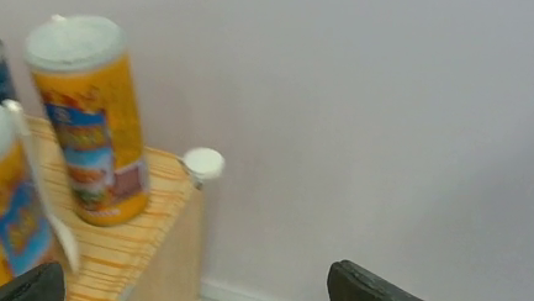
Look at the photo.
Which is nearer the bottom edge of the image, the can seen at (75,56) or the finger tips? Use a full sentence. The finger tips are nearer the bottom of the image than the can seen at (75,56).
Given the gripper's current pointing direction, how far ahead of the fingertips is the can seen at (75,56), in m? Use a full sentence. Looking down the gripper's axis, the fingertips are behind the can seen at (75,56) by 0.175 metres.
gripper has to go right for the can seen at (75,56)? no
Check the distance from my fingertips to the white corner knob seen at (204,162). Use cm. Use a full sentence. From the fingertips, the distance to the white corner knob seen at (204,162) comes to 29.1 centimetres.
